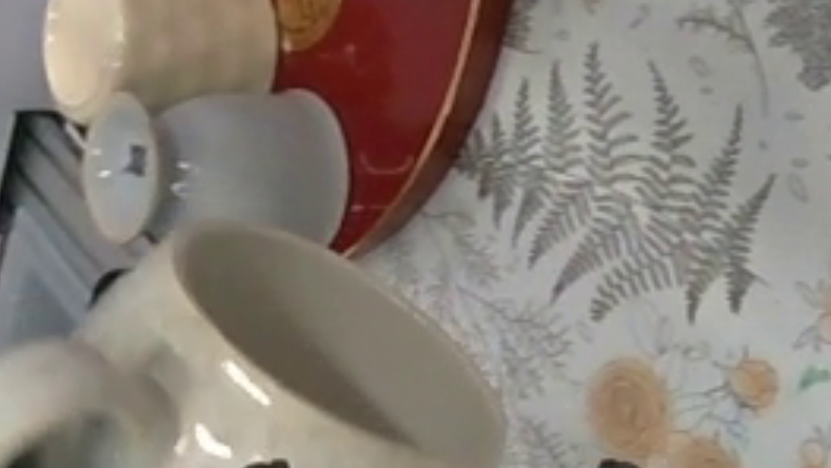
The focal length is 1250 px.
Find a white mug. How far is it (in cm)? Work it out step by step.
Location: (169, 30)
Edge pixels: (44, 45), (274, 5)
Apparent size = √((274 - 44)² + (45 - 5)²) = 233 px
True size ≈ 11.3 cm
Distance = focal length · true size / apparent size = 1250 · 11.3 / 233 = 60.6 cm
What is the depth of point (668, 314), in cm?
45.3
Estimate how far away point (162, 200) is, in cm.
53.6
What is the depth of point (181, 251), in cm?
22.6
